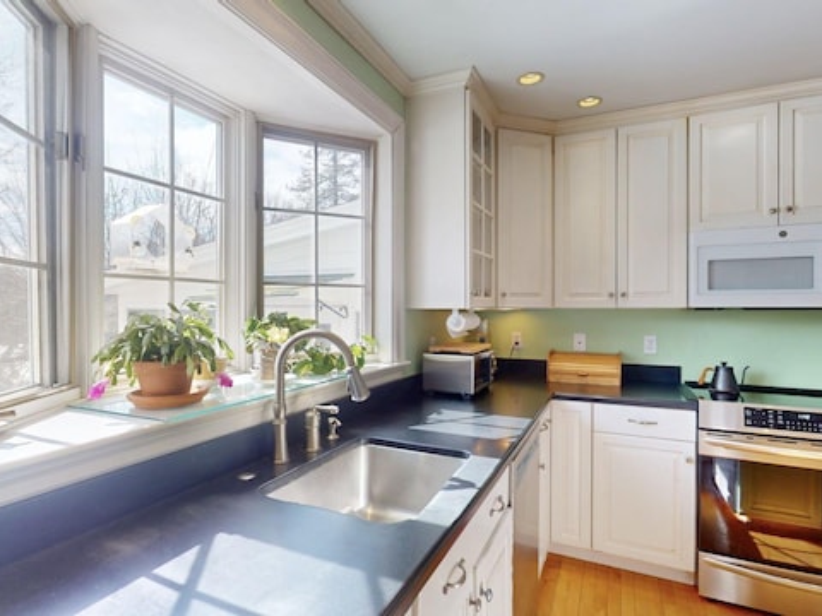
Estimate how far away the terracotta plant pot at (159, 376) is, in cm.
114.6
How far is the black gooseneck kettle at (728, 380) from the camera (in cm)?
224.0
